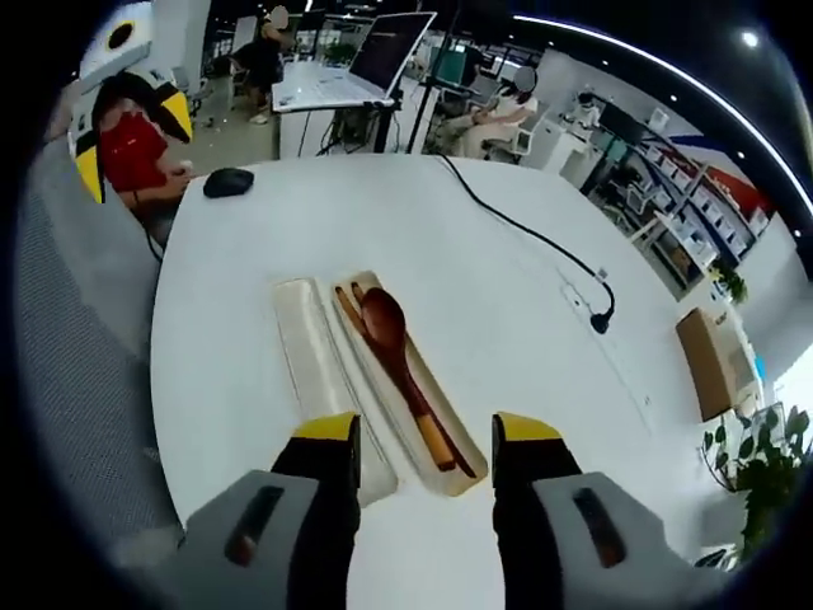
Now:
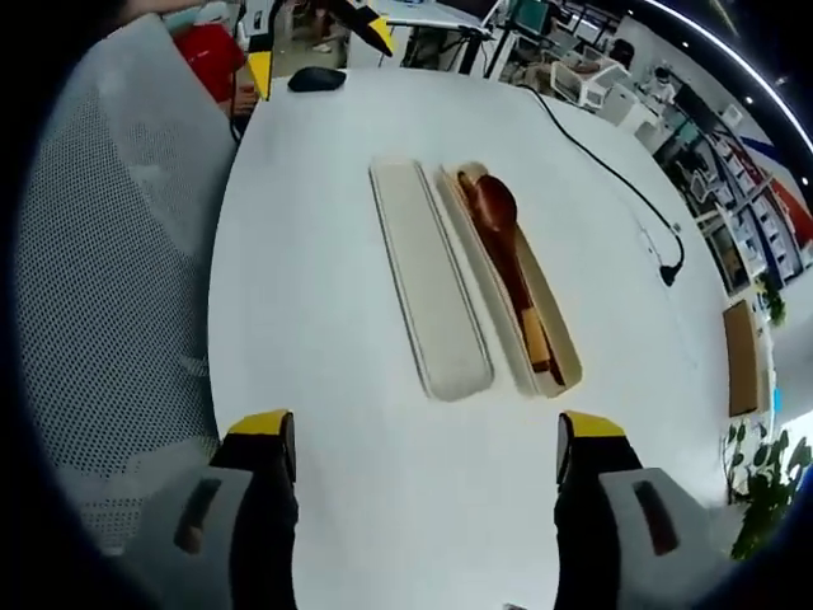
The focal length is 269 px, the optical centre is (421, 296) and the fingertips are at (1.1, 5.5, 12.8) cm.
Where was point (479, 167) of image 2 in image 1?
[370, 276]
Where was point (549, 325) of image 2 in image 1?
[450, 426]
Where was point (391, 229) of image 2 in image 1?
[289, 356]
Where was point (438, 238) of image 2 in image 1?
[333, 360]
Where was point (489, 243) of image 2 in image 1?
[381, 359]
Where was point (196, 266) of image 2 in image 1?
[140, 363]
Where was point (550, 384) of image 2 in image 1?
[460, 479]
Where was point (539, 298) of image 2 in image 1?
[436, 402]
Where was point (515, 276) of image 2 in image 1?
[407, 388]
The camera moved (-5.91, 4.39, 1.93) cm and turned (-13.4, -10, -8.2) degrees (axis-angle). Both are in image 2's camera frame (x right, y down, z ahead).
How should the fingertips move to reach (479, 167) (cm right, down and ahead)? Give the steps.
In image 1: (370, 276)
Lens distortion: too large to triangulate
Depth by eye ~ 26.0 cm
Right of the camera ~ 6.3 cm
Down from the camera ~ -13.9 cm
From the fingertips = (right, down, depth) - fingertips = (6.3, -13.9, 26.0) - (1.1, 5.5, 12.8) = (5.2, -19.4, 13.2) cm
Is that point where the fingertips would close? no
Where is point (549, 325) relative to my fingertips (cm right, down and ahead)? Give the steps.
In image 1: (450, 426)
Lens distortion: too large to triangulate
Depth by eye ~ 20.8 cm
Right of the camera ~ 10.8 cm
Down from the camera ~ 2.5 cm
From the fingertips = (right, down, depth) - fingertips = (10.8, 2.5, 20.8) - (1.1, 5.5, 12.8) = (9.7, -3.0, 8.0) cm
Is that point where the fingertips would close? no
